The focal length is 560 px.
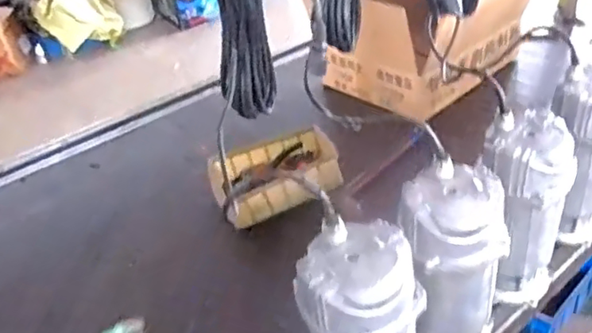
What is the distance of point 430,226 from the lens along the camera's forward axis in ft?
2.08

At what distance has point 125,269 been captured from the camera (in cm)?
113.9

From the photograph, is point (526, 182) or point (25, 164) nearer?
point (526, 182)

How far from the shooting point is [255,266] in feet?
3.72

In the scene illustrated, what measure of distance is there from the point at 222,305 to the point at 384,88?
0.64 meters

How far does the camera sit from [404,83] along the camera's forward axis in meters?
1.31

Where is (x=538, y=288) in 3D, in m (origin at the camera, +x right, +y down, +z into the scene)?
(0.392, 0.199, 0.854)

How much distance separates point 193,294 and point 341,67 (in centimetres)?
65.1

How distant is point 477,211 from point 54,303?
2.533 ft

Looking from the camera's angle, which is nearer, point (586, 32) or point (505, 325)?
point (505, 325)

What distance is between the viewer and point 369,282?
578 millimetres

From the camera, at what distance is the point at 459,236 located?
2.095 ft

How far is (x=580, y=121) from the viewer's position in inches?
31.36

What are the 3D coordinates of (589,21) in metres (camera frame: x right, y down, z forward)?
(0.927, -0.461, 1.660)

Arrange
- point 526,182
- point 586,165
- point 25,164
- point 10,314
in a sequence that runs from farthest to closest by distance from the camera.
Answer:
point 25,164, point 10,314, point 586,165, point 526,182

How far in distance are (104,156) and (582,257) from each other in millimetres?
1116

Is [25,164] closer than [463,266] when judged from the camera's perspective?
No

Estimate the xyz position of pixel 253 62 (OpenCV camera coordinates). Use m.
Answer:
(-0.055, -0.147, 0.818)

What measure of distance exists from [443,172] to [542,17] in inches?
54.70

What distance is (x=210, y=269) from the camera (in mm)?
1136

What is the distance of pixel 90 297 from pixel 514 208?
0.75m

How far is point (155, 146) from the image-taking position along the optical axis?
1443 mm

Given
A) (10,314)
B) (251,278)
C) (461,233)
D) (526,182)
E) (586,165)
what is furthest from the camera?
(251,278)
